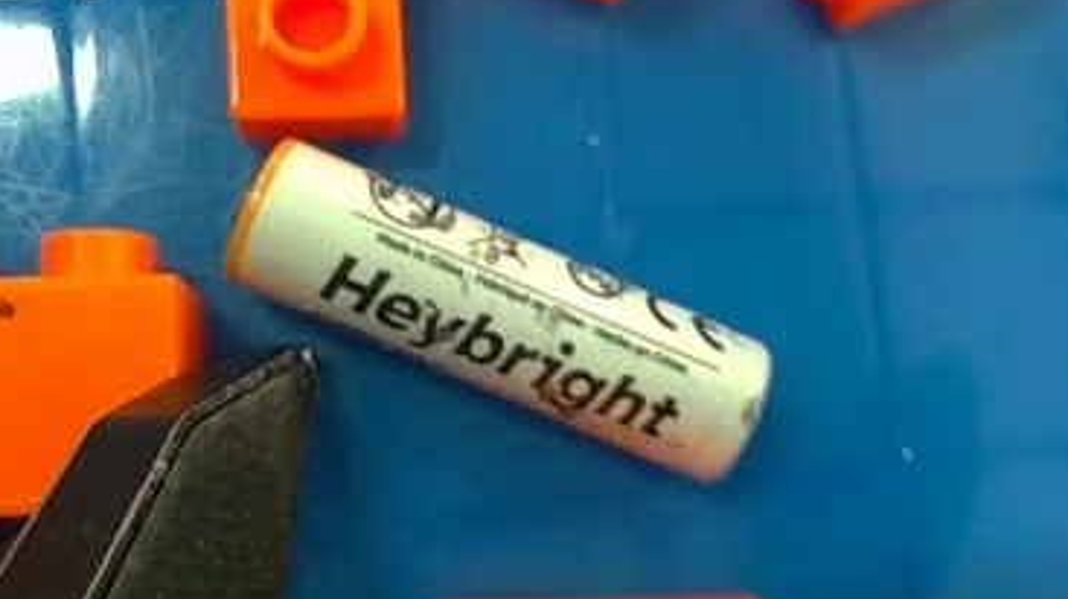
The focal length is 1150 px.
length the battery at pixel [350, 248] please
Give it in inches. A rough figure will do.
2 in
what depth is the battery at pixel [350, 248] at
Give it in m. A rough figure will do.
0.10 m
